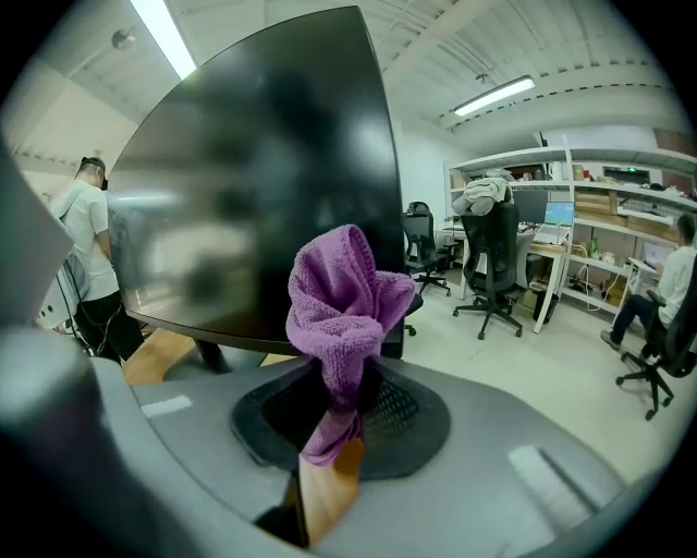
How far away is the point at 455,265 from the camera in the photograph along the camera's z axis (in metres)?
2.600

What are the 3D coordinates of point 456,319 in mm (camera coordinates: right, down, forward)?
(1014, 403, 1327)

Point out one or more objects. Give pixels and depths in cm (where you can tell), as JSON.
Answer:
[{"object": "cloth", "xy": [343, 305], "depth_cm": 10.1}, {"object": "dark screen", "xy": [261, 164]}]

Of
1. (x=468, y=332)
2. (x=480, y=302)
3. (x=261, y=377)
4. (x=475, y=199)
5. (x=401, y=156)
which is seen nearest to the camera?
(x=261, y=377)

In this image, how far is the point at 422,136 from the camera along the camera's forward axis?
1.978 metres

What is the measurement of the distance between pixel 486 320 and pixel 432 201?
6.545 feet

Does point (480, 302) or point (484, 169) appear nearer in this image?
point (480, 302)

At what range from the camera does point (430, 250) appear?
1.676 meters

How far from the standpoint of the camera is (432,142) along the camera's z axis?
2073 mm

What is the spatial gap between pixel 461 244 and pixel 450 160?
1547 mm

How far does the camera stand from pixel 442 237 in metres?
2.531

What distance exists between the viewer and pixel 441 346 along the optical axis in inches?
42.68

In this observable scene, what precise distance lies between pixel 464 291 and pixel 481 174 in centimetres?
221.7

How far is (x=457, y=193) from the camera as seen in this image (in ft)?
7.404

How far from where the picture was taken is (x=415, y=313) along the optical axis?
60.36 inches

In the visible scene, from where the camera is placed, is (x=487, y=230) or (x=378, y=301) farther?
(x=487, y=230)

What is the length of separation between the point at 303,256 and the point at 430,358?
1.233 metres

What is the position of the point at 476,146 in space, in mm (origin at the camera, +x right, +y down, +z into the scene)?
(2732, -2735, 2379)
